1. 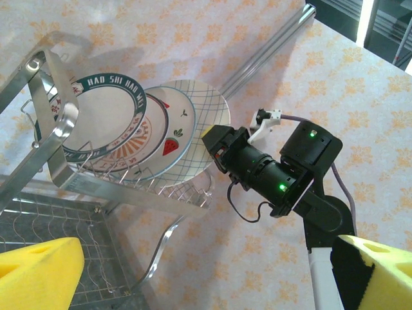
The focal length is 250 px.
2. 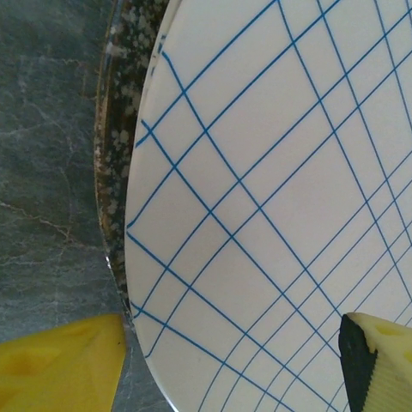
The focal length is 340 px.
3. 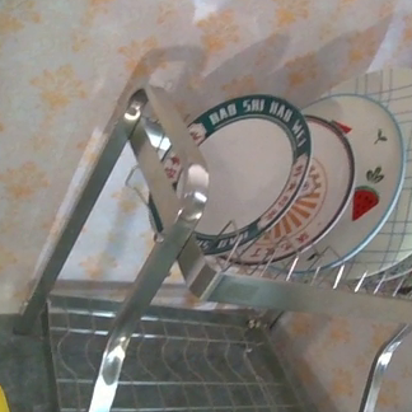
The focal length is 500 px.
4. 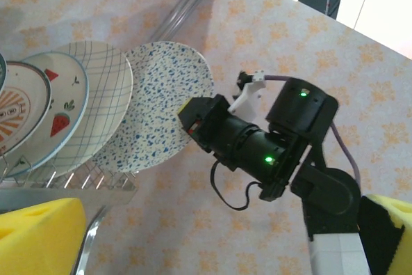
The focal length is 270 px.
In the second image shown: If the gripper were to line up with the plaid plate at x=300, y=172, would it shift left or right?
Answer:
The answer is right.
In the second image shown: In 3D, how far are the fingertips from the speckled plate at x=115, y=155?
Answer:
5.6 cm in a straight line.
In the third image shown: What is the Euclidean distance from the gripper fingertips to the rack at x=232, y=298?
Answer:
The gap is 29.8 cm.
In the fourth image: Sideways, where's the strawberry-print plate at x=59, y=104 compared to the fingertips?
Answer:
Looks like 24.0 cm left.
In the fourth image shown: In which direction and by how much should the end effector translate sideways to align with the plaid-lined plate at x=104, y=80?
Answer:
About 19.1 cm left.
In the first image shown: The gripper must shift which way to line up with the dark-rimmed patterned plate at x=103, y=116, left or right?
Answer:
Left.
